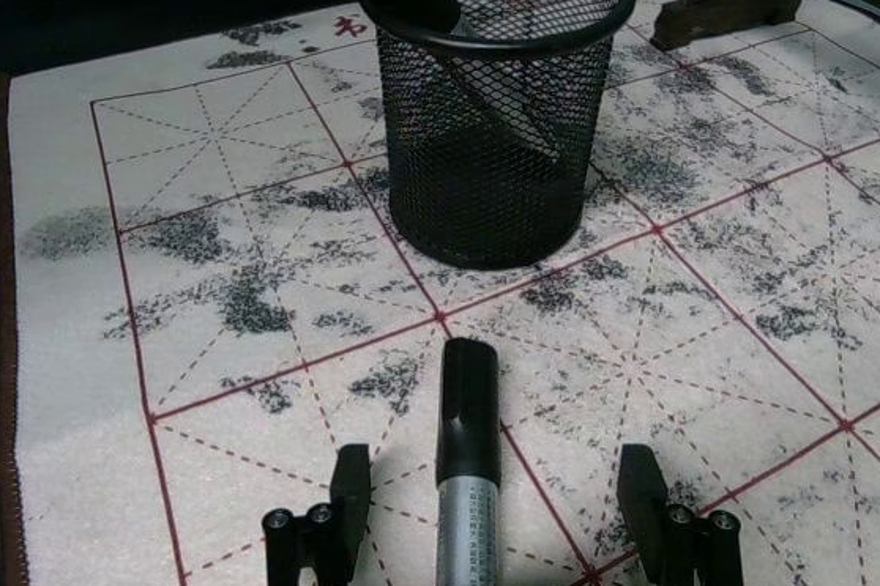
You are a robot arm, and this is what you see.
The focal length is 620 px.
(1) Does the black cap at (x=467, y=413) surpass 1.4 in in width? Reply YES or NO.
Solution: NO
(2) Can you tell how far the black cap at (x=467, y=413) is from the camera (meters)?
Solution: I'd say 0.183 m.
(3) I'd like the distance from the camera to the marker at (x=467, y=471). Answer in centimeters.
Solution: The depth is 17.3 cm.
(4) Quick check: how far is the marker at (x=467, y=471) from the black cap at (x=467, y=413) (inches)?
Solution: The distance is about 0.7 in.
